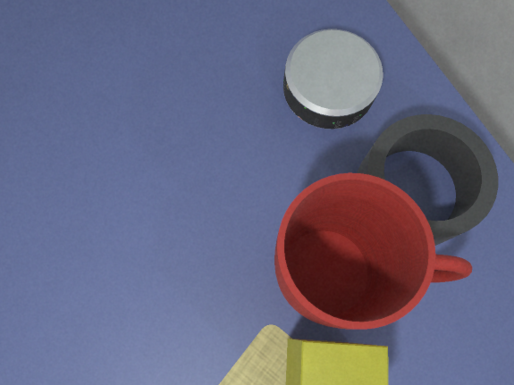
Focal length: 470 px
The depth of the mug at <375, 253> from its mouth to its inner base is 5 inches.
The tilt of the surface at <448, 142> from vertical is 0°.
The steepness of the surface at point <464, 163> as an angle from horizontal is 90°.
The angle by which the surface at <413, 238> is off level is 89°.
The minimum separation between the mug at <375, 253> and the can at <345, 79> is 3 inches.
